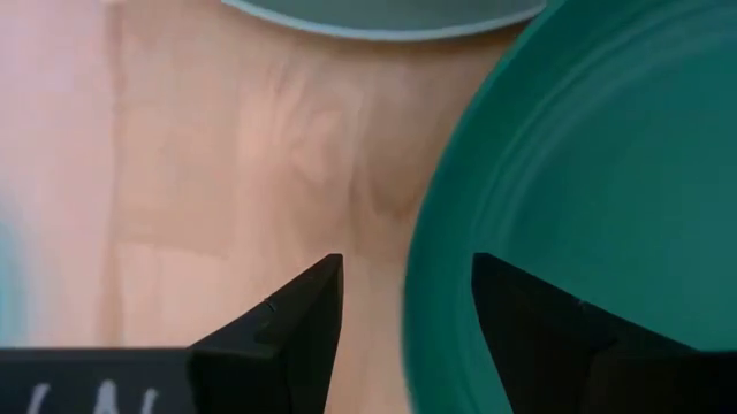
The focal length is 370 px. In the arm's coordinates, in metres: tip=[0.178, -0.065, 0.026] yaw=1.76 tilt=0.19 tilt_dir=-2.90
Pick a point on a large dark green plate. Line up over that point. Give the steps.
Large dark green plate: at (599, 173)
Spot straight below the gripper: (399, 244)
Gap right in the picture ≈ 0.071 m
Gap up in the picture ≈ 0.028 m
Picture right, in the arm's axes = (cos(yaw), sin(yaw)) = (cos(1.76), sin(1.76)) = (-0.188, 0.982)
Picture up, in the arm's axes = (-sin(yaw), cos(yaw)) = (-0.982, -0.188)
Move = gap right × picture right + gap up × picture up = 0.071 × (-0.188, 0.982) + 0.028 × (-0.982, -0.188) = (-0.041, 0.064) m
Goal = tip + move = (0.178, -0.065) + (-0.041, 0.064) = (0.137, -0.001) m
Length of the move = √((-0.041)² + 0.064²) = 0.076 m
Lined up before the move (within 0.02 m)? 0.076 ≥ 0.02, so no
